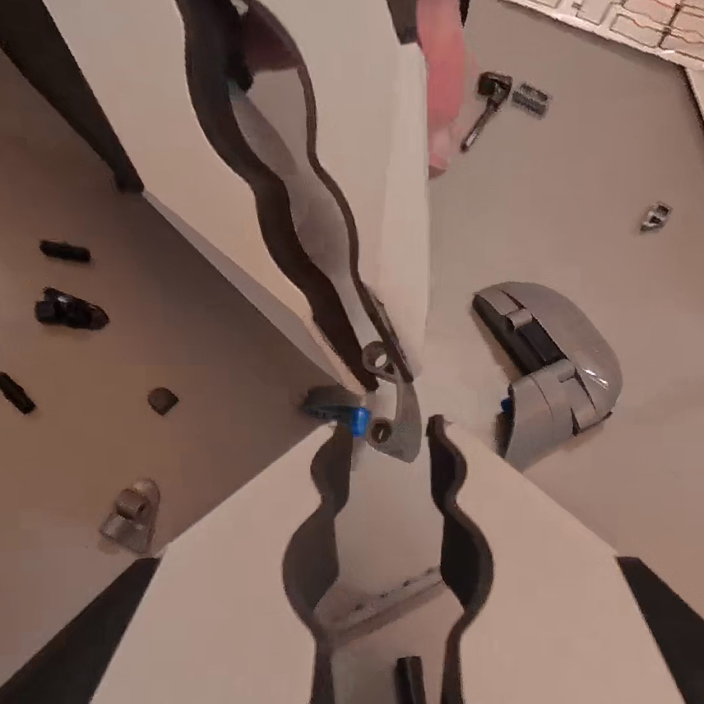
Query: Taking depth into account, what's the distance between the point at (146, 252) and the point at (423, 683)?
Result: 7.2 inches
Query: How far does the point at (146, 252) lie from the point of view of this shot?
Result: 10.3 inches
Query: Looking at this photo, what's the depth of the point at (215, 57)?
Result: 6.1 inches
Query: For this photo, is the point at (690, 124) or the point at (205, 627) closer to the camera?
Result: The point at (205, 627)
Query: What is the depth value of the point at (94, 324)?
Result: 9.5 inches
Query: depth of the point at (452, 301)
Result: 10.1 inches
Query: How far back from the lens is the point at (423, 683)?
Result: 6.9 inches
